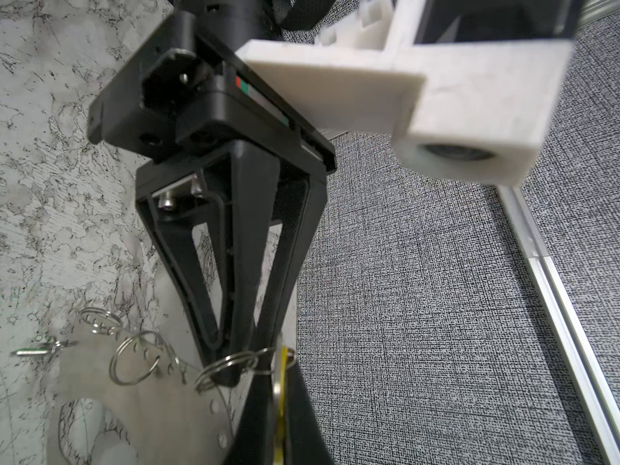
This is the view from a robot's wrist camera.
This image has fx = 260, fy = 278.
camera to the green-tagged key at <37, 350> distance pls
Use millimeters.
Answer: 218 mm
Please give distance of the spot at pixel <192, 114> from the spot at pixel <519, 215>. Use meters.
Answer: 0.610 m
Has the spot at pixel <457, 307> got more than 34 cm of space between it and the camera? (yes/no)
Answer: yes
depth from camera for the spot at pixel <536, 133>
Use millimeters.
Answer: 66 mm
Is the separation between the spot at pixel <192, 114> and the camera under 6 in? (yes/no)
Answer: yes
